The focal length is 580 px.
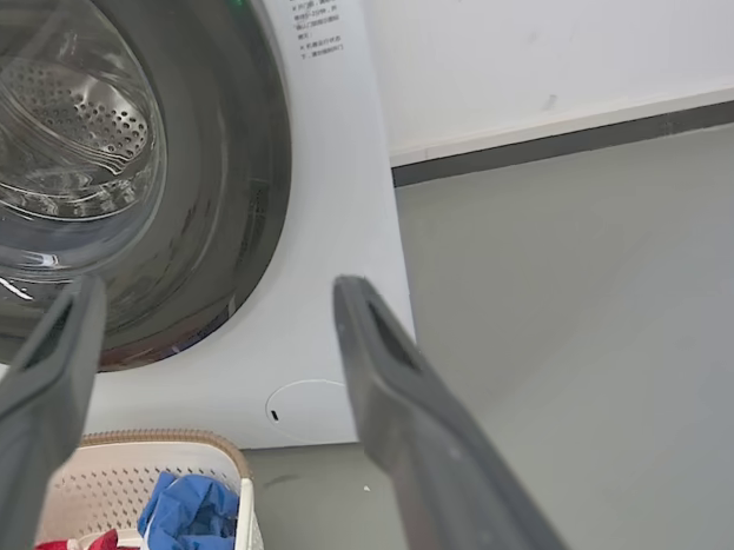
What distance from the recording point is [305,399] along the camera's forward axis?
64.0 cm

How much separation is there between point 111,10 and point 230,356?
1.162 feet

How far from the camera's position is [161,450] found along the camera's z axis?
1.924 ft

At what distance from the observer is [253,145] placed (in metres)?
0.394

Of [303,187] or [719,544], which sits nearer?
[303,187]

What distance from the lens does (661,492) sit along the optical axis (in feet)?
2.159

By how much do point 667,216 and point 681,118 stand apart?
0.253 metres

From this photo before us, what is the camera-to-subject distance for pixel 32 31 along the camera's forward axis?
1.307ft

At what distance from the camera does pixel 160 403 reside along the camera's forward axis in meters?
0.633

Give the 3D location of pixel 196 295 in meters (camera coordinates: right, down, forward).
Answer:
(-0.142, 0.017, 0.474)

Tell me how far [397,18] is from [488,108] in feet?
0.751

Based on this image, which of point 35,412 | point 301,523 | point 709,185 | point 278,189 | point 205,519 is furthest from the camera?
point 709,185

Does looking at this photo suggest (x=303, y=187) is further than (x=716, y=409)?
No

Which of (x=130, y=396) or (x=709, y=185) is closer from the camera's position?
(x=130, y=396)

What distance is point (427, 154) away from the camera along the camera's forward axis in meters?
1.123

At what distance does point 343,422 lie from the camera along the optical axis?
0.667 m

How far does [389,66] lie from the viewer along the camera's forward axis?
1015 millimetres

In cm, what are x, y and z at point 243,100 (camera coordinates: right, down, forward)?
(-8.0, -11.4, 37.3)

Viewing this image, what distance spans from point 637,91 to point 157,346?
3.074 feet

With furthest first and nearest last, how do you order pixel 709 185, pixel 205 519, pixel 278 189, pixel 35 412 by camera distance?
pixel 709 185 → pixel 205 519 → pixel 278 189 → pixel 35 412

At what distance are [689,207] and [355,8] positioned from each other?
2.499 feet

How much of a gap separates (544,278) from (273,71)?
642 millimetres

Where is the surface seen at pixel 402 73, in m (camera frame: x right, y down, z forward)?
(0.054, -0.341, 1.030)
